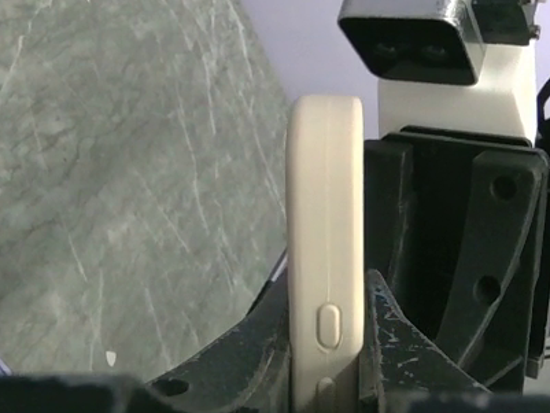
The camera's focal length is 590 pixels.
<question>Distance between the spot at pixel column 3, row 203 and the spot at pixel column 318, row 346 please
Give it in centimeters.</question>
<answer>30.5 cm</answer>
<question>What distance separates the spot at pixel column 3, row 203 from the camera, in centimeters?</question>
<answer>35.1 cm</answer>
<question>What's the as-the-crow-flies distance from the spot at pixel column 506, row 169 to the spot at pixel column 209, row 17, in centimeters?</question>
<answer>49.3 cm</answer>
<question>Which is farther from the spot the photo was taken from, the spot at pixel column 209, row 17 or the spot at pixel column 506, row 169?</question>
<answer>The spot at pixel column 209, row 17</answer>
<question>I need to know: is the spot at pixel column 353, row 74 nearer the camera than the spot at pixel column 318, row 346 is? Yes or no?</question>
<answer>No</answer>
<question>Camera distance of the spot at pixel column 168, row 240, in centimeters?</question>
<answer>46.2 cm</answer>
